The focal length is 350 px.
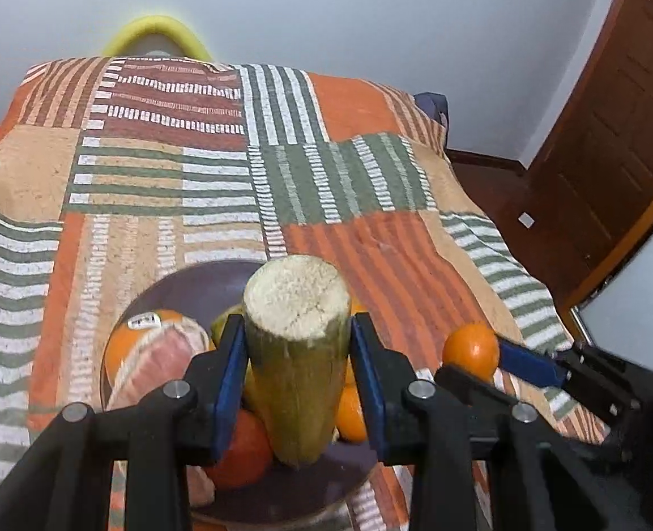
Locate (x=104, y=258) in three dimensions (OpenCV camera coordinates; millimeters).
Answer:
(-186, -3, 251)

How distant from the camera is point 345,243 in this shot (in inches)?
13.75

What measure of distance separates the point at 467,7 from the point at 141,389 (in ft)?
5.216

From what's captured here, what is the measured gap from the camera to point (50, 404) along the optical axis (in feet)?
0.502

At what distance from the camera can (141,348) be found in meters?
0.129

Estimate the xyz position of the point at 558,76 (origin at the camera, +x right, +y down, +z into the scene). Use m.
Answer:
(1.372, -1.036, 1.452)

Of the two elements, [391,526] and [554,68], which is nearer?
[391,526]

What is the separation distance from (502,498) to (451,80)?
1657mm

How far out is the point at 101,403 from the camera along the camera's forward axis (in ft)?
0.553

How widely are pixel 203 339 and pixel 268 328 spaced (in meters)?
0.052

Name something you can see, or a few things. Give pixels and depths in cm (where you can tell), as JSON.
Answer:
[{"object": "purple plate", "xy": [193, 278], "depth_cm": 24.1}, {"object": "yellow-green corn cob", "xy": [298, 369], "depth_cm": 10.6}, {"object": "red tomato", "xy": [244, 448], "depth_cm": 15.4}, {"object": "grapefruit wedge", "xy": [159, 369], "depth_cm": 12.9}, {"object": "brown door", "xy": [640, 108]}]

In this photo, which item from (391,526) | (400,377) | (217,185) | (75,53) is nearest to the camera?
(400,377)

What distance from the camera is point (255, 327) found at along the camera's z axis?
10.1 centimetres

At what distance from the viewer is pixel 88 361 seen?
186 millimetres

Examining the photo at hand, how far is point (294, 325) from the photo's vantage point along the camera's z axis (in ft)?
0.329

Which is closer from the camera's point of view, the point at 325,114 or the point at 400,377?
the point at 400,377

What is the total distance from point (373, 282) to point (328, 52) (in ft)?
3.707

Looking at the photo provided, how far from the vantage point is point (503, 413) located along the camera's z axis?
0.072m
